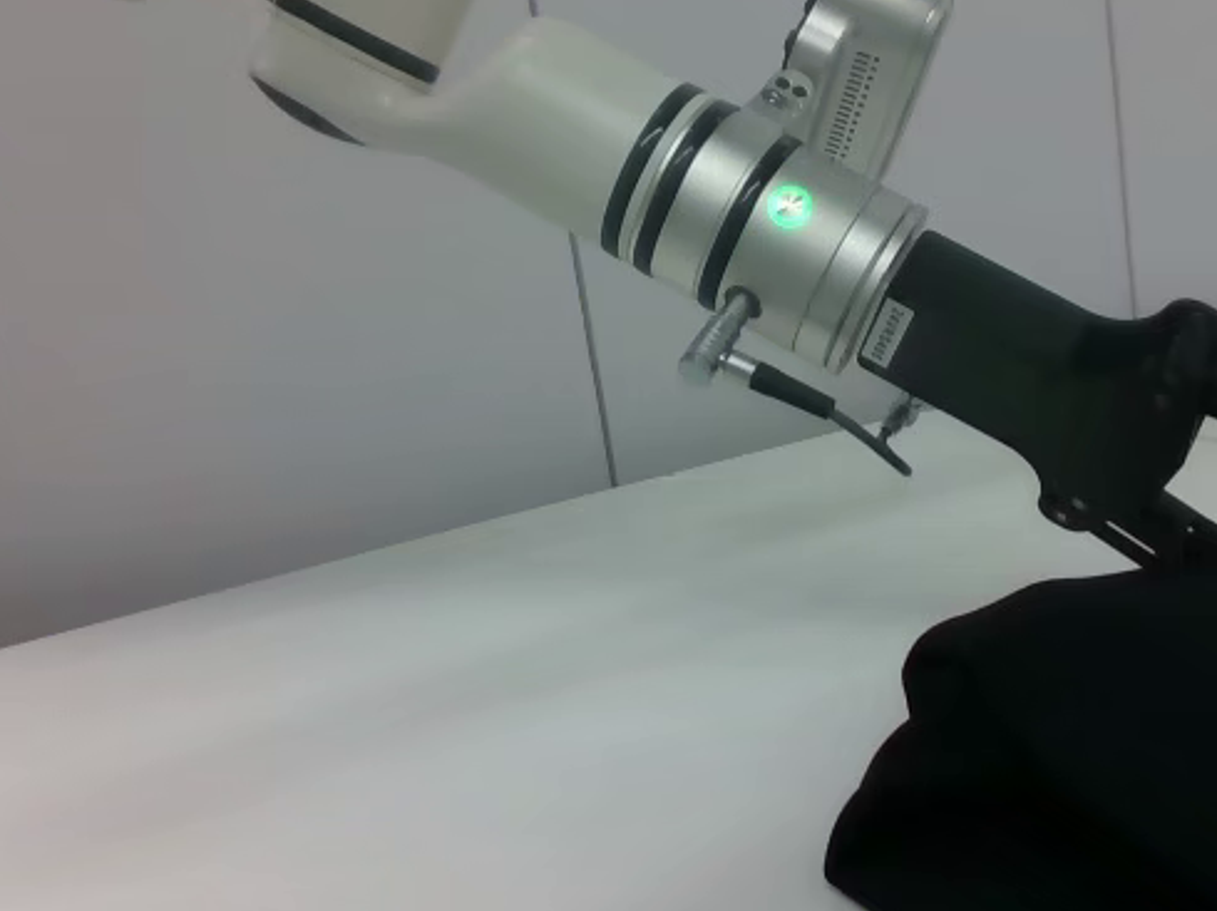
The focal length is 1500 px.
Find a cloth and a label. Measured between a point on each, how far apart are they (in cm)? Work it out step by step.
Cloth: at (1156, 805), depth ≈ 37.2 cm
Label: at (897, 316), depth ≈ 48.8 cm
Offset across the image ≈ 13.8 cm
Depth offset = 48.8 - 37.2 = 11.6 cm
Total distance = √(offset across the image² + depth offset²) = √(13.8² + 11.6²) = 18.0 cm
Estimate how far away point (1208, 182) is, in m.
1.082
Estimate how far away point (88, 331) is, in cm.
79.2
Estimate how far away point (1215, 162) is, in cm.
108.1
